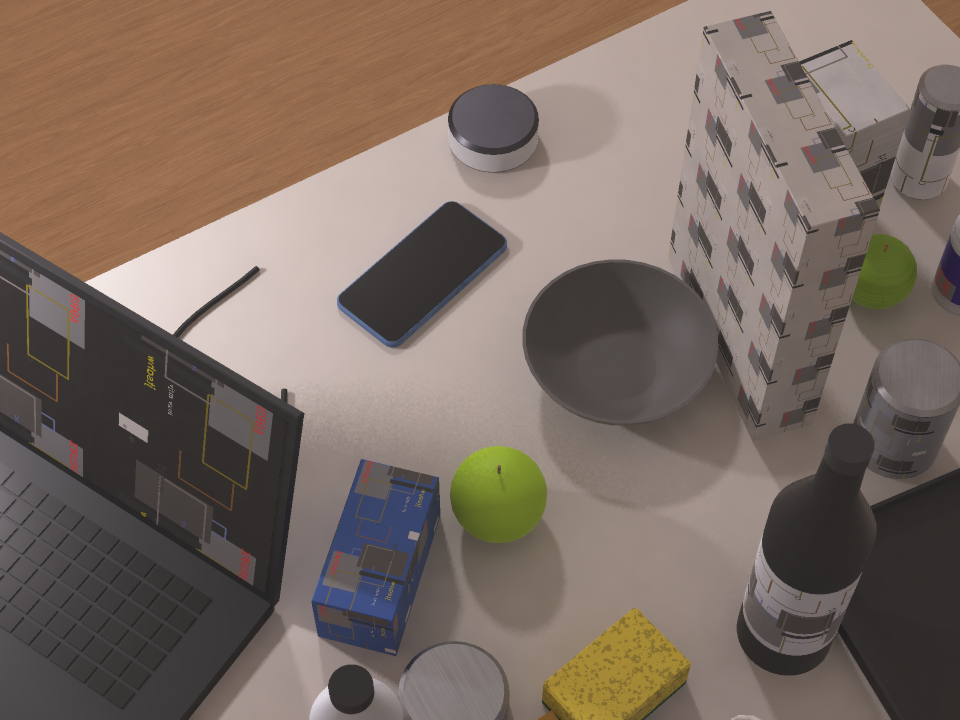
From the lens, the box located at (x=377, y=557) is about 137 cm away.
The photo places the bottle located at (x=810, y=560) at a depth of 123 cm.
The camera sees the sponge located at (x=618, y=674) at a depth of 135 cm.
The distance from the camera to point (x=9, y=564) is 143 cm.
